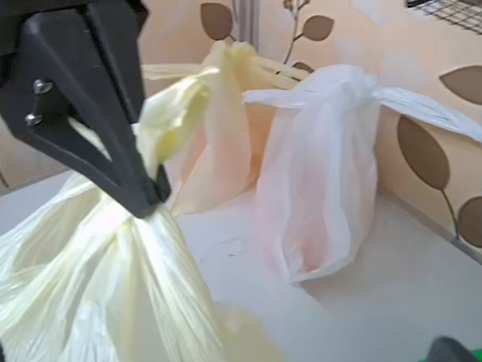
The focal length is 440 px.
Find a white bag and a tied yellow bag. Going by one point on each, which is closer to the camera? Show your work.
White bag: pixel (318, 171), depth ≈ 54.5 cm
Tied yellow bag: pixel (227, 147), depth ≈ 66.3 cm
Depths: 54.5 < 66.3
Closer: white bag
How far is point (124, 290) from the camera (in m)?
0.171
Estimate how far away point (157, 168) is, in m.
0.190
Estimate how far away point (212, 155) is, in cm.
65.8
